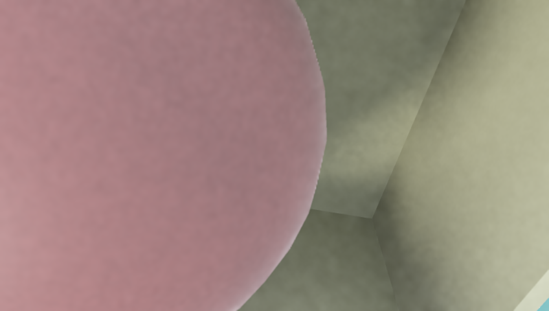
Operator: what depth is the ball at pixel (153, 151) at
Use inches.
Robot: 1.0 in.
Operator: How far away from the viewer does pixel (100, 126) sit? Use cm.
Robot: 2.5 cm.
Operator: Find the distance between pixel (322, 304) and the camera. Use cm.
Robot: 7.8 cm.
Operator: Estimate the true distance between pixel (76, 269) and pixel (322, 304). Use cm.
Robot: 6.2 cm.
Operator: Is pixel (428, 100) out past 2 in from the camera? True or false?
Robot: True.
